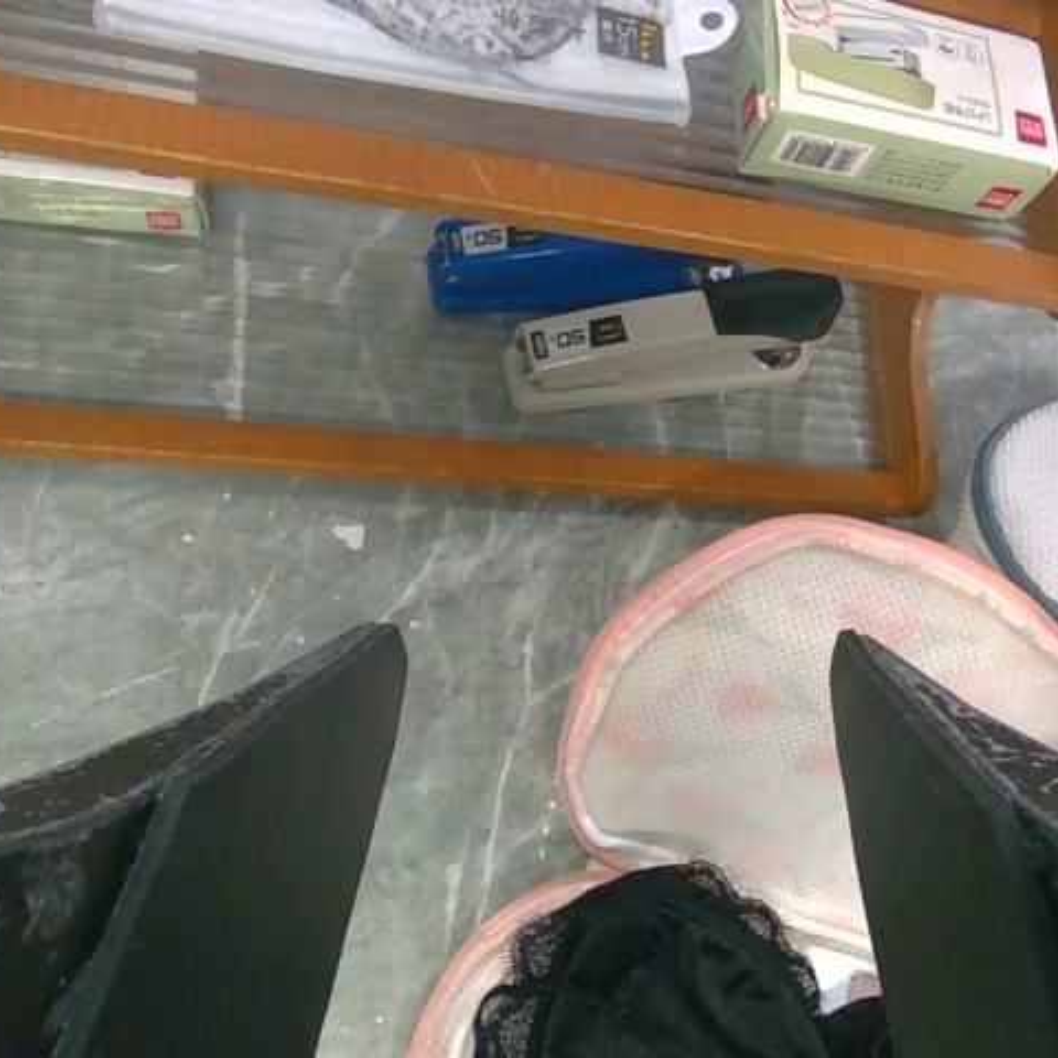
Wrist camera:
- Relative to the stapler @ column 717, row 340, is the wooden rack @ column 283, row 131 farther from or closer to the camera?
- closer
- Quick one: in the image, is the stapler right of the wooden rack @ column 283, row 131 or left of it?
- right
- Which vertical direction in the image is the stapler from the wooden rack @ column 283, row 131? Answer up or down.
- down
